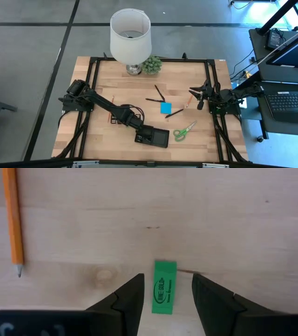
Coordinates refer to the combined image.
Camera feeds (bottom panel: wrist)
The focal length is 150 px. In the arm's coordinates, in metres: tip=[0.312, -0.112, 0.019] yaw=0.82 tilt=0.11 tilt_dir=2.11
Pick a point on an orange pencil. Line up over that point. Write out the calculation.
Orange pencil: at (14, 224)
Going straight down, the gripper lands at: (160, 268)
Offset right in the picture ≈ -0.126 m
Offset up in the picture ≈ 0.040 m
Picture right, in the arm's axes = (cos(yaw), sin(yaw)) = (cos(0.82), sin(0.82)) = (0.682, 0.731)
Picture up, in the arm's axes = (-sin(yaw), cos(yaw)) = (-0.731, 0.682)
Move = offset right · picture right + offset up · picture up = -0.126 · (0.682, 0.731) + 0.040 · (-0.731, 0.682) = (-0.115, -0.065) m
Target = tip + move = (0.312, -0.112) + (-0.115, -0.065) = (0.197, -0.177) m
Distance to move = √((-0.115)² + (-0.065)²) = 0.132 m
Lined up before moving (within 0.02 m)? 0.132 ≥ 0.02, so no
